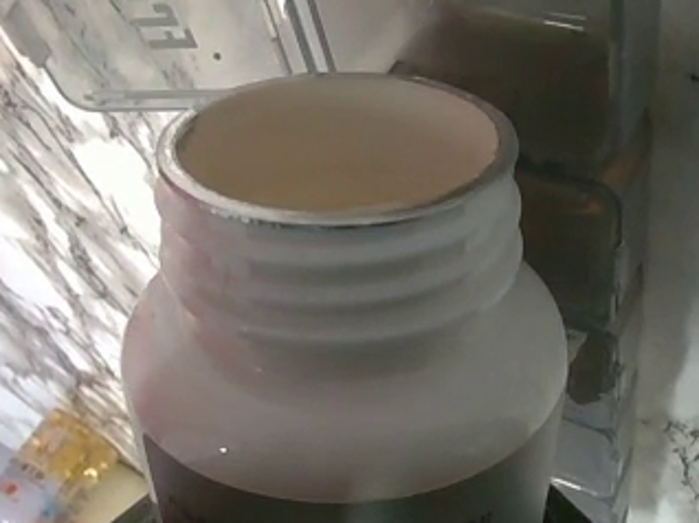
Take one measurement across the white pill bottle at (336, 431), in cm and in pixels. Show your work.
Real size ≈ 4.4 cm
Edges: (151, 477), (563, 377)
Size in the image = √((563 − 151)² + (477 − 377)²) = 424 px
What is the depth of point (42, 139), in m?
0.22
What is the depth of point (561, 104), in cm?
10.3
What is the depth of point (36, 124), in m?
0.21
